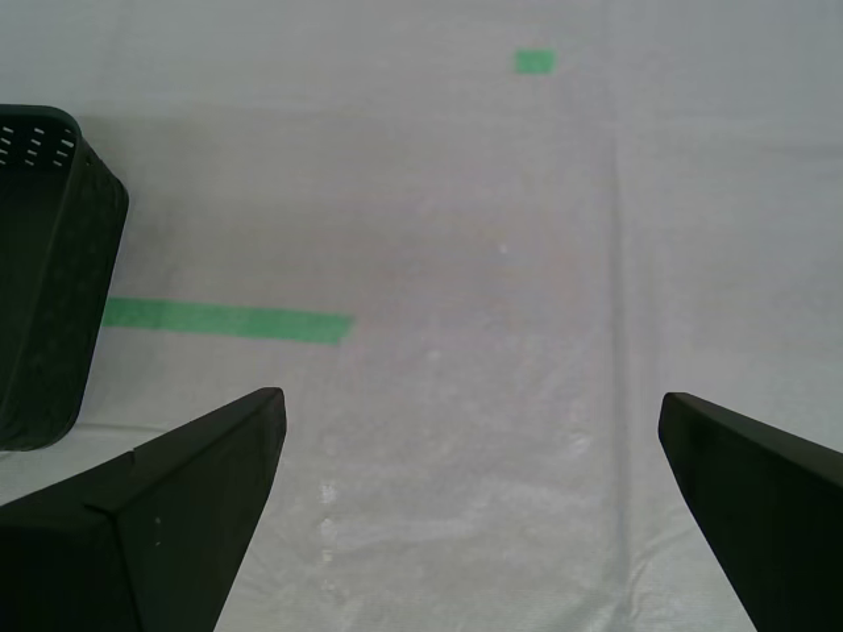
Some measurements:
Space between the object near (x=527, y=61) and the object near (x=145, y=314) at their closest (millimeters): 215
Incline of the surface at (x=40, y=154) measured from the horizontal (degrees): 81
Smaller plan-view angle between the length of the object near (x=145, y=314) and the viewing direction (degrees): 81
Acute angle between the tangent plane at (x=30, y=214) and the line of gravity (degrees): 90
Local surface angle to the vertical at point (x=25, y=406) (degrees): 5
